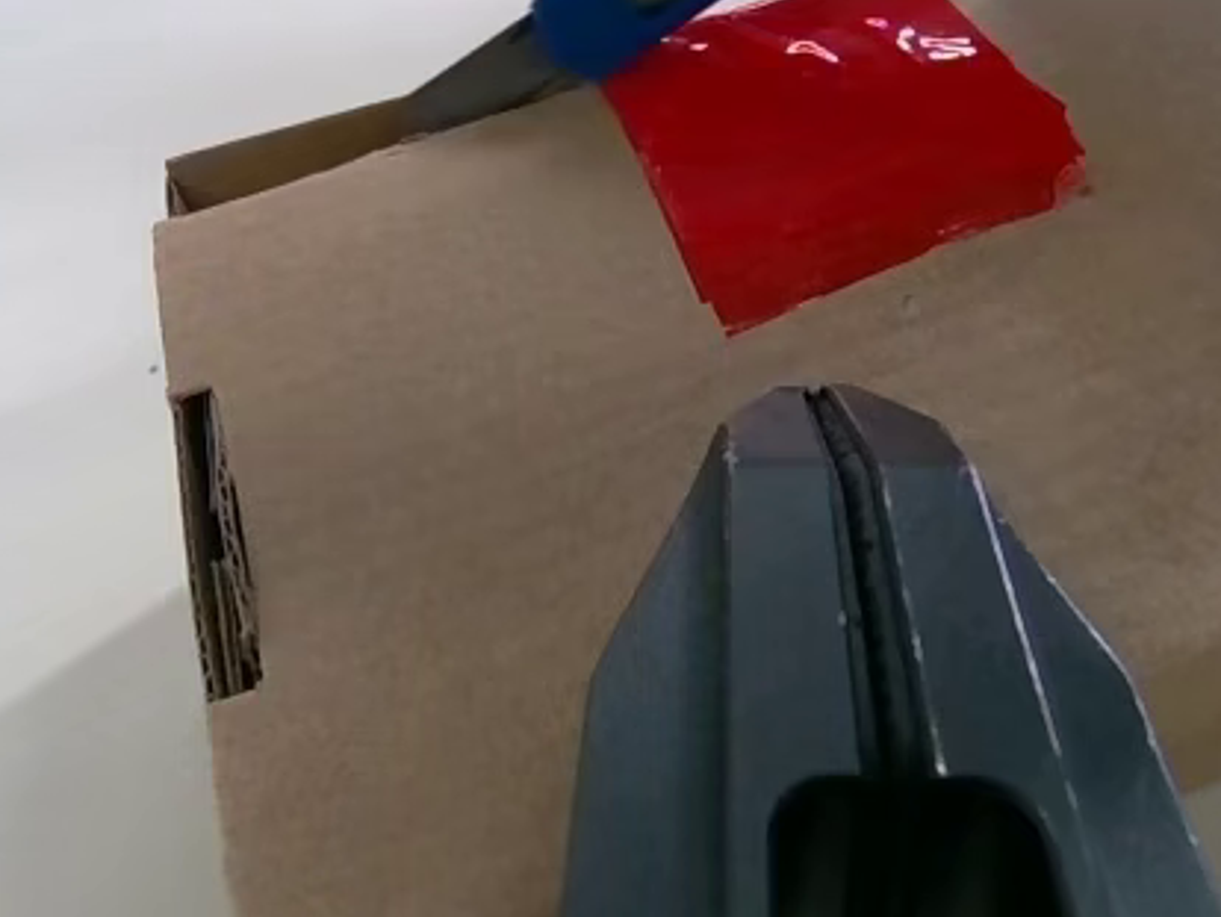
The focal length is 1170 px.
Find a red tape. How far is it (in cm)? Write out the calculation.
Position in the image: (827, 131)
Endpoints: (658, 200), (1006, 62)
Apparent size = √((1006 − 658)² + (200 − 62)²) = 374 px
Actual size ≈ 4.3 cm
Distance from the camera = focal length × actual size ÷ apparent size = 1170 × 4.3 ÷ 374 = 13.5 cm
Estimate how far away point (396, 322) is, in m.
0.122
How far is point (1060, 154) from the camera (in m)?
0.121
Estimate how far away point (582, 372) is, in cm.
11.9
